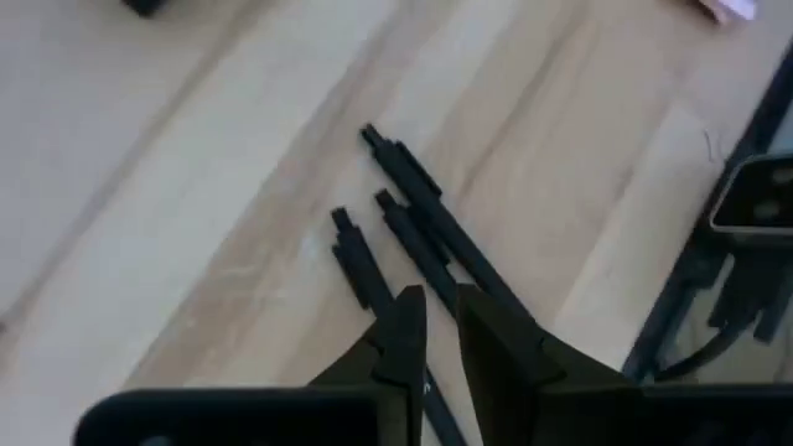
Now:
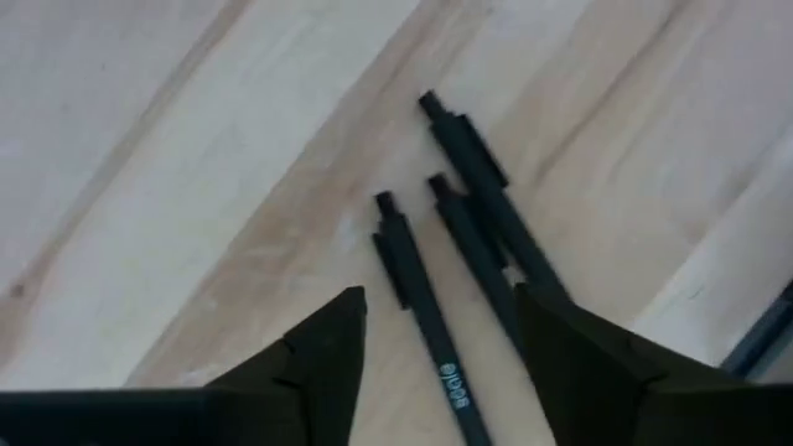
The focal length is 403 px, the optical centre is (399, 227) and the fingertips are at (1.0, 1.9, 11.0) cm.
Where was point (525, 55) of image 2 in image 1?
[444, 91]
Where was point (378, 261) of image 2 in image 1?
[339, 270]
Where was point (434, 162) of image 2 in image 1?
[378, 181]
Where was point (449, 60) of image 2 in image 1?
[383, 99]
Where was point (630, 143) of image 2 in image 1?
[535, 151]
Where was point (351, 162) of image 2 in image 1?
[309, 187]
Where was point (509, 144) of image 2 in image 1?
[439, 161]
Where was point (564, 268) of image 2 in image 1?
[498, 259]
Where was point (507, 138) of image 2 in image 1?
[436, 156]
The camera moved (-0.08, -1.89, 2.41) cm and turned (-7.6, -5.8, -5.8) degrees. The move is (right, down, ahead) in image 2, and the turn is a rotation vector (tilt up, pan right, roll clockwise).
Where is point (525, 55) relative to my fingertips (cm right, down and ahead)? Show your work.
Match in image 1: (444, 91)
Lens distortion: small
Without the rotation = (444, 91) rotated by (7.6, 5.8, 5.8) degrees = (507, 33)
Shift in y = 33 - 55 = -22 px
Pixels from centre = 33 - 227 = -194 px
Depth = (focal length · move down - pixels from centre · move ahead) / shift = (403 · (-1.89) - (-194) · 2.41) / (-22) = (-761.67 - (-467.54)) / (-22) = -294.13 / (-22) = 13.4 cm
Right of the camera = (x - centre x) · depth / focal length = (525 - 399) · 13.4 / 403 = 4.2 cm
Down from the camera = (y - centre y) · depth / focal length = (55 - 227) · 13.4 / 403 = -5.7 cm
Offset = (right, down, depth) - fingertips = (4.2, -5.7, 13.4) - (1.0, 1.9, 11.0) = (3.2, -7.6, 2.4) cm
If I closed now, would that point be between the fingertips? no
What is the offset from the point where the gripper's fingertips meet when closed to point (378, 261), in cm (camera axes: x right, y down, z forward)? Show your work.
Match in image 1: (339, 270)
Lens distortion: small
Without the rotation = (339, 270) rotated by (7.6, 5.8, 5.8) degrees = (379, 212)
Shift in y = 212 - 261 = -49 px
Pixels from centre = 212 - 227 = -15 px
Depth = (focal length · move down - pixels from centre · move ahead) / shift = (403 · (-1.89) - (-15) · 2.41) / (-49) = (-761.67 - (-36.15)) / (-49) = -725.52 / (-49) = 14.8 cm
Right of the camera = (x - centre x) · depth / focal length = (378 - 399) · 14.8 / 403 = -0.8 cm
Down from the camera = (y - centre y) · depth / focal length = (261 - 227) · 14.8 / 403 = 1.2 cm
Offset = (right, down, depth) - fingertips = (-0.8, 1.2, 14.8) - (1.0, 1.9, 11.0) = (-1.8, -0.7, 3.8) cm
If I closed now, would that point be between the fingertips? no
